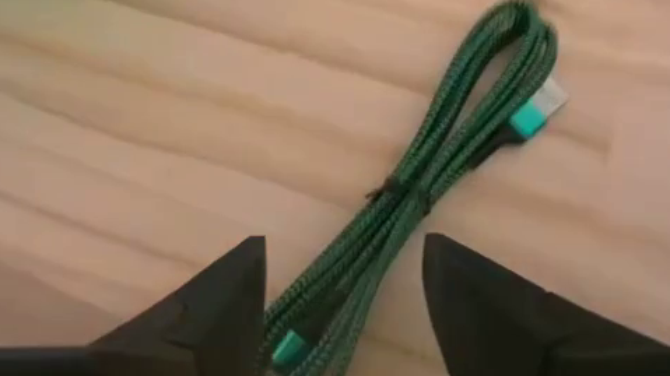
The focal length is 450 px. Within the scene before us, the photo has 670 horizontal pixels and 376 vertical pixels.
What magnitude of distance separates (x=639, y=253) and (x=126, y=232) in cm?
17.3

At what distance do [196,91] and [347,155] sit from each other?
66 millimetres

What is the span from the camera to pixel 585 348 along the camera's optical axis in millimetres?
60

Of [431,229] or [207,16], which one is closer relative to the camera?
[431,229]

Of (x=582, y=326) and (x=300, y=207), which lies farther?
(x=300, y=207)

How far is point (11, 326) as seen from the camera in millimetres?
157

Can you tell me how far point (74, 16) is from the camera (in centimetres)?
18.8

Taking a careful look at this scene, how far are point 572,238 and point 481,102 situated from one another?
53mm

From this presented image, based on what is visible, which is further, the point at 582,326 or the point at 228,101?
the point at 228,101

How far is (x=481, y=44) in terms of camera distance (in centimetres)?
16.4

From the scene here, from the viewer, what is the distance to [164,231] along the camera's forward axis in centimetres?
16.2

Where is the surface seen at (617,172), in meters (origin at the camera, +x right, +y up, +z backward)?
(0.093, 0.005, -0.156)

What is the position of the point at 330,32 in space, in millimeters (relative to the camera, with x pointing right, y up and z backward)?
(-2, 61, -177)

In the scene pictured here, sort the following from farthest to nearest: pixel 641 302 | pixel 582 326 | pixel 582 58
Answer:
pixel 582 58, pixel 641 302, pixel 582 326

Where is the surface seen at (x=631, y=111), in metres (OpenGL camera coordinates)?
(0.101, 0.026, -0.160)

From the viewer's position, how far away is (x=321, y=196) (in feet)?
0.53

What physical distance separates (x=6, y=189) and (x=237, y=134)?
9.6 centimetres

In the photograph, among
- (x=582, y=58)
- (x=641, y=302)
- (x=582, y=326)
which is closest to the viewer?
(x=582, y=326)

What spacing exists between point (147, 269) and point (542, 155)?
143 mm

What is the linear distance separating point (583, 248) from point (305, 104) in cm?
10.6

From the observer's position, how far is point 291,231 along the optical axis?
0.520ft

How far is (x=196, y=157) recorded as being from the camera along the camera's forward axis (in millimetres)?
168

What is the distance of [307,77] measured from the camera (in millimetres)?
173
